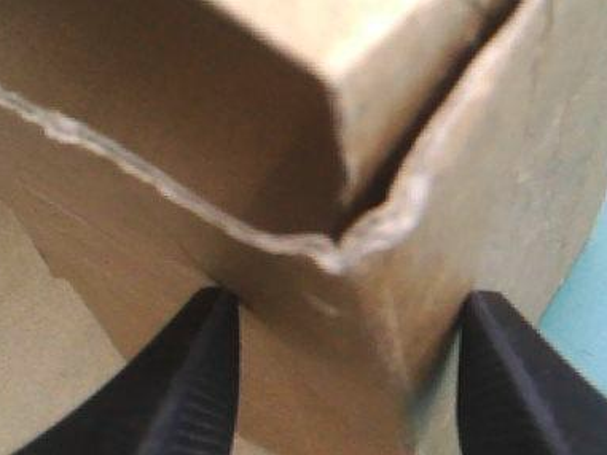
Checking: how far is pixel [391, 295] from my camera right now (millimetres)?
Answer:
89 mm from the camera.
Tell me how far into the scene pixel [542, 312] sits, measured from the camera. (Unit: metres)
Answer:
Around 0.24 m.
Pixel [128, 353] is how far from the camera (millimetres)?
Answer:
That's 264 mm.
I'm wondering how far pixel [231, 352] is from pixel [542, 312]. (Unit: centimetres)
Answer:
Just about 15 cm.
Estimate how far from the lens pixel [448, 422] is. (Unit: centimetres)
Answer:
That's 16 cm.
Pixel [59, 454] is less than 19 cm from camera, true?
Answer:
yep
